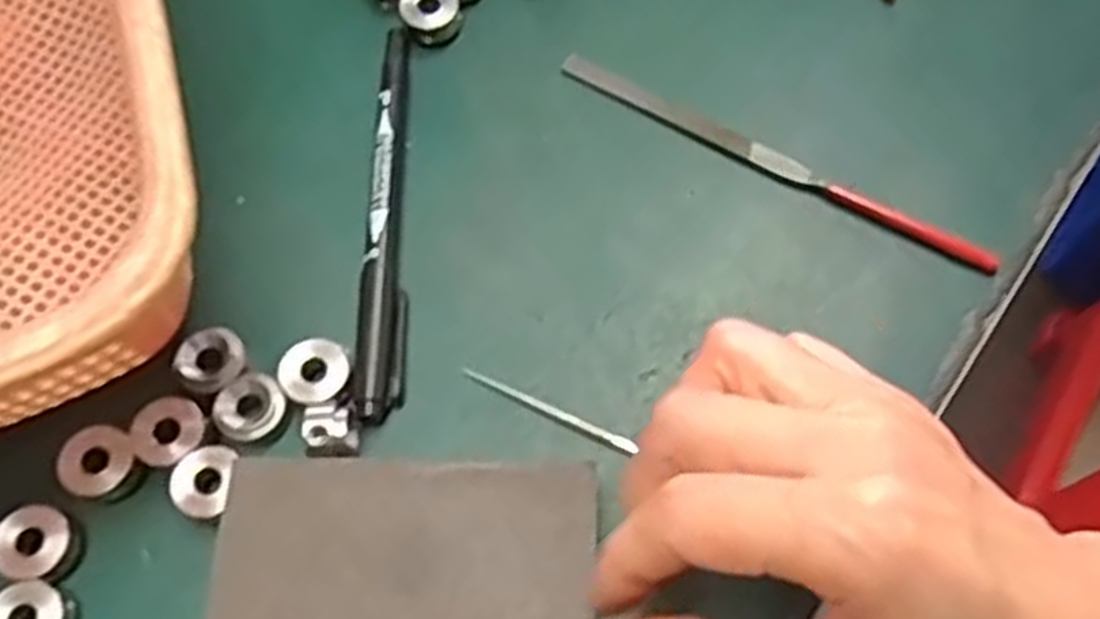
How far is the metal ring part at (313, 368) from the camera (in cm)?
29.7
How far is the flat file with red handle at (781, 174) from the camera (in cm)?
33.6
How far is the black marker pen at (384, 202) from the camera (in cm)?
32.3
